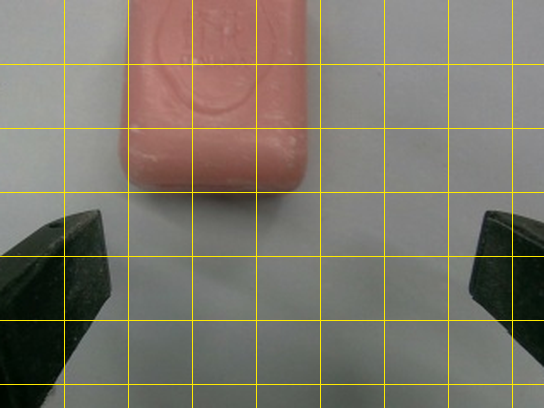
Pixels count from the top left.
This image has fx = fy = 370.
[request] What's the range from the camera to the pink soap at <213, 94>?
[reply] Approx. 9.6 centimeters
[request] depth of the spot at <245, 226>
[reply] Approx. 11.8 centimeters
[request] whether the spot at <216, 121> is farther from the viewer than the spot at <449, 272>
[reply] Nope
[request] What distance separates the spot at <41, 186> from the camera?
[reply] Approx. 11.7 centimeters
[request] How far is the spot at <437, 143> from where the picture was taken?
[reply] Approx. 12.5 centimeters
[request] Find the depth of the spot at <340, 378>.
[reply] Approx. 11.3 centimeters
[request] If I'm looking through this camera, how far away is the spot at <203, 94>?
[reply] Approx. 9.6 centimeters
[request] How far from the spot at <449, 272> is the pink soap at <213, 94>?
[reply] Approx. 9.1 centimeters
